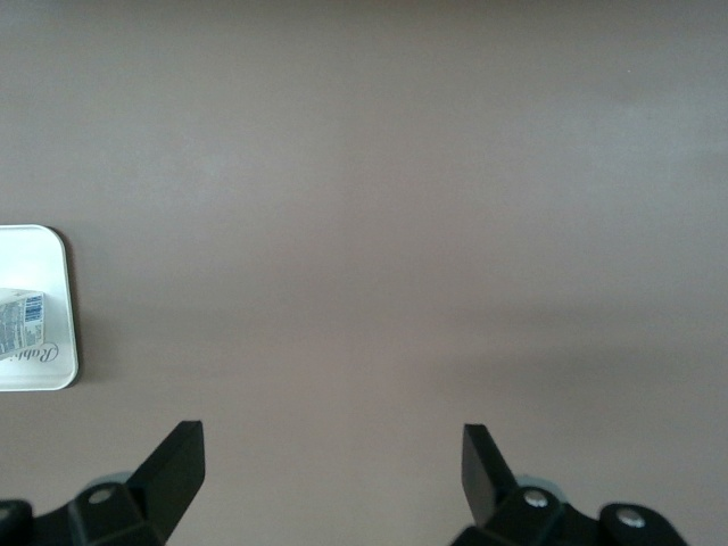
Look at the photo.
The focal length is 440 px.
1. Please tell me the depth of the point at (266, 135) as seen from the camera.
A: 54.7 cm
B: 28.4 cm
A
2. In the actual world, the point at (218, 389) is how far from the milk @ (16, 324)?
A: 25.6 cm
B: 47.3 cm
A
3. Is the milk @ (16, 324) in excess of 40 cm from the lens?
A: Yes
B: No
A
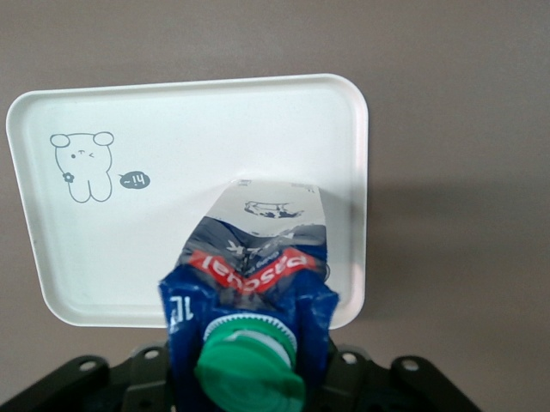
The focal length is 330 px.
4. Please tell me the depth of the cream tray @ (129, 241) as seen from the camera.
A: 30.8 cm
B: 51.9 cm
A
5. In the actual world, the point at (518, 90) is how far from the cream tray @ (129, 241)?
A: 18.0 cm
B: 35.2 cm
B
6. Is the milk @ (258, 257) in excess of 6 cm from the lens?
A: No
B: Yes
B
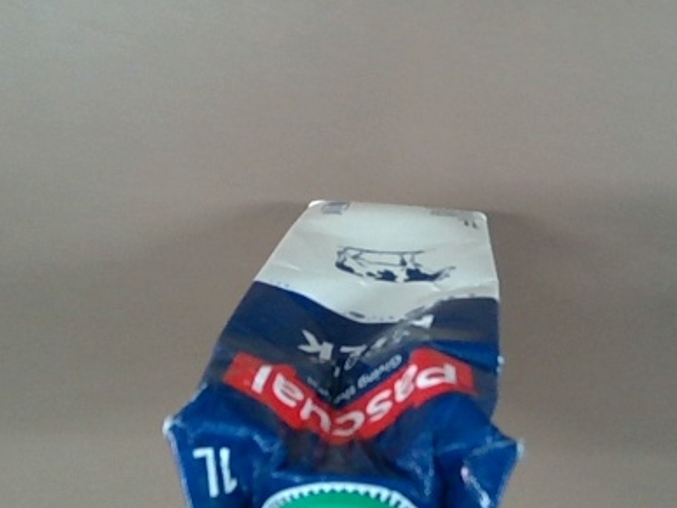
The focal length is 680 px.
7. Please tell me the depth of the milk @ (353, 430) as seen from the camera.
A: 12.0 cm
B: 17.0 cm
A
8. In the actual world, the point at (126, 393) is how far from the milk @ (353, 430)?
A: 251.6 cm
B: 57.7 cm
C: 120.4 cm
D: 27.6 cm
D
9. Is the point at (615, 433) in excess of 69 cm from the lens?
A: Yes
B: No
B
